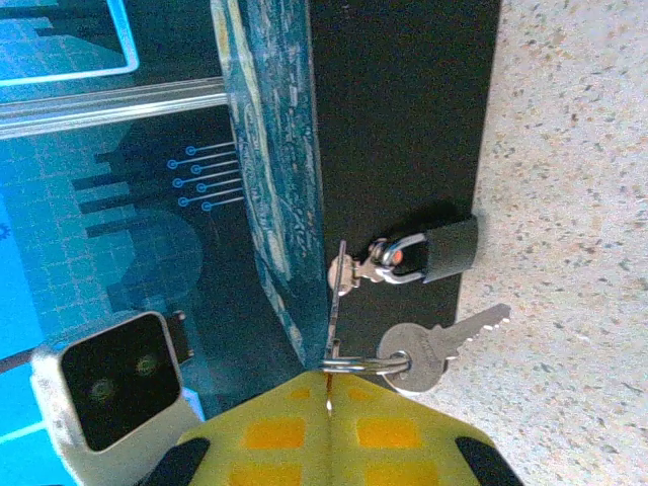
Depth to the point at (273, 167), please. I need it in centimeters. I'd estimate 21.6 centimeters.
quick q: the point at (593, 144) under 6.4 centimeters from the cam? Nope.
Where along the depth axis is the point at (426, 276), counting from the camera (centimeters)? 19.8 centimeters, roughly.
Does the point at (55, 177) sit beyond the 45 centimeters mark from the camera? Yep.
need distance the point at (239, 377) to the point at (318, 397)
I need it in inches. About 28.6 inches.
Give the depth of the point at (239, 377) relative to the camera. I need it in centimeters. Roughly 75.1 centimeters from the viewpoint.
